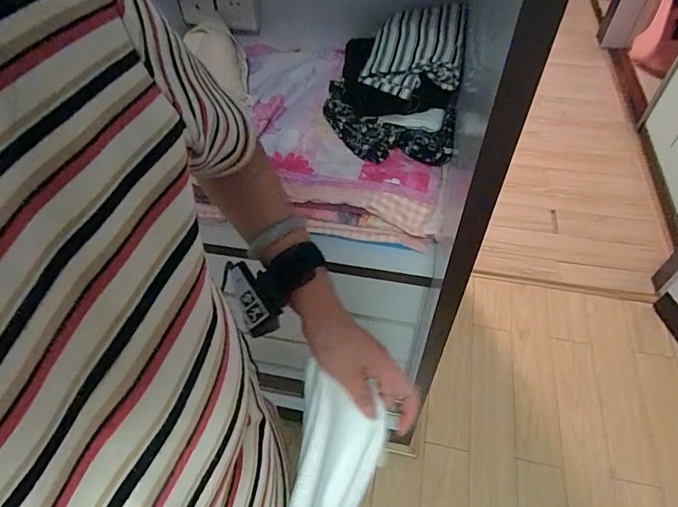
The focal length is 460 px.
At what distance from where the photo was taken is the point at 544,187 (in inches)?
69.73

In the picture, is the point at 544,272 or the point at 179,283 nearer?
the point at 179,283

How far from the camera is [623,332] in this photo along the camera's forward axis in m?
1.44

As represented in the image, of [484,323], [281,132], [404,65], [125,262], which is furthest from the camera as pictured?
[484,323]

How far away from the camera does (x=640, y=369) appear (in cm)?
137.9

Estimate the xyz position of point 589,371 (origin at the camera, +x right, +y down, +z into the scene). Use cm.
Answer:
(74.2, 34.9, 138.2)

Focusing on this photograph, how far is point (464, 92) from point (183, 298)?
70.9 cm

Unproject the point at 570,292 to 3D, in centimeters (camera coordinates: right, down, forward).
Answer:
(77.2, 12.8, 153.9)

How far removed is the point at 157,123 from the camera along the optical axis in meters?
0.21

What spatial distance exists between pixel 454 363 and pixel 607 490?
48.5 centimetres

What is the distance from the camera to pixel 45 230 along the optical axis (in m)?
0.17

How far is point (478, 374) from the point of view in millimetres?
1426

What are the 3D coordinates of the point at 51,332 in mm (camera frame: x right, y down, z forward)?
(-109, 30, 173)

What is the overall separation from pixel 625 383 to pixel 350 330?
4.240 feet

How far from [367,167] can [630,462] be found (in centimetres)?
108.5

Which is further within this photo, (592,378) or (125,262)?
(592,378)

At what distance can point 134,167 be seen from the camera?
19.9 cm

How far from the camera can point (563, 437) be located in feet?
4.21

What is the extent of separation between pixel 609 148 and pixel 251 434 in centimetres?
193.9

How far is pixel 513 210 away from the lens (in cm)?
174.4

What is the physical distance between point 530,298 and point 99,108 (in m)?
1.55

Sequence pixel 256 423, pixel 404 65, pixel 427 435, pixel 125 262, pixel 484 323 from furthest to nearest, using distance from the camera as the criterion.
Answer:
pixel 484 323, pixel 427 435, pixel 404 65, pixel 256 423, pixel 125 262
